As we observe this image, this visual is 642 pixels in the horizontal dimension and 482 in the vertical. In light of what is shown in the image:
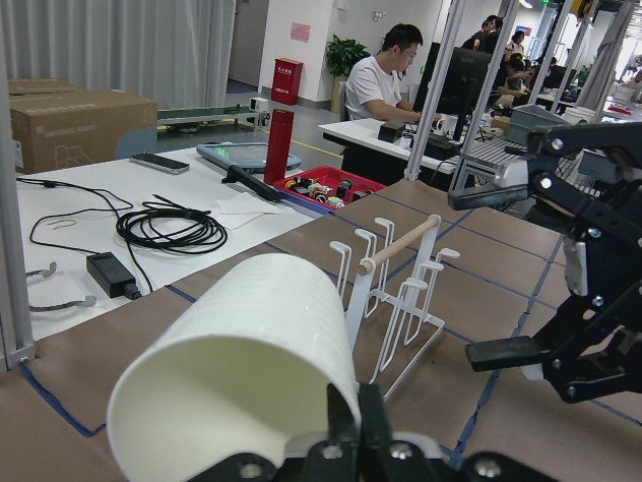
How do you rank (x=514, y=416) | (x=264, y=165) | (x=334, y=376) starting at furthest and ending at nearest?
1. (x=264, y=165)
2. (x=514, y=416)
3. (x=334, y=376)

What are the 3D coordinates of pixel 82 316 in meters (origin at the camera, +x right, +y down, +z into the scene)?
(-0.375, 0.119, 0.743)

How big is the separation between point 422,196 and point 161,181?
0.726 m

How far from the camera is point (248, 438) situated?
183mm

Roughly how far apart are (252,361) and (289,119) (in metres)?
1.179

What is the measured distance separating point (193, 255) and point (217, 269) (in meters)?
0.202

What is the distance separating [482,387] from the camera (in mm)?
648

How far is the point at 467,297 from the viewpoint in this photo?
866 mm

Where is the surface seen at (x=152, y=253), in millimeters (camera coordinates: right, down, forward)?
(-339, 26, 951)

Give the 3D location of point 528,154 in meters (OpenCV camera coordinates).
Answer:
(0.101, -0.042, 0.228)

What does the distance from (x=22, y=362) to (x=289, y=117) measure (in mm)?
946

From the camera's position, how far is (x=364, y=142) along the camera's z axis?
202.7 centimetres

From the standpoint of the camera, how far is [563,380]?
0.245 m

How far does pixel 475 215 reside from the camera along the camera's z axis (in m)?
1.281

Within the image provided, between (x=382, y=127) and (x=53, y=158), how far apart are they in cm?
182.5

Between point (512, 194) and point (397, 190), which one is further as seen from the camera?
point (397, 190)

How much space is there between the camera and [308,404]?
188mm

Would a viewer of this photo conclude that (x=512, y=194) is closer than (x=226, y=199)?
Yes

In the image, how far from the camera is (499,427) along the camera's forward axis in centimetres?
58.7

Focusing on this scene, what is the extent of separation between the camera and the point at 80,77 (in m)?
3.460

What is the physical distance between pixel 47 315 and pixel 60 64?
127.13 inches

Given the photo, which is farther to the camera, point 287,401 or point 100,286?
point 100,286

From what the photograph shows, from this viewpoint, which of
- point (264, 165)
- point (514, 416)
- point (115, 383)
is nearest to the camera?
point (115, 383)
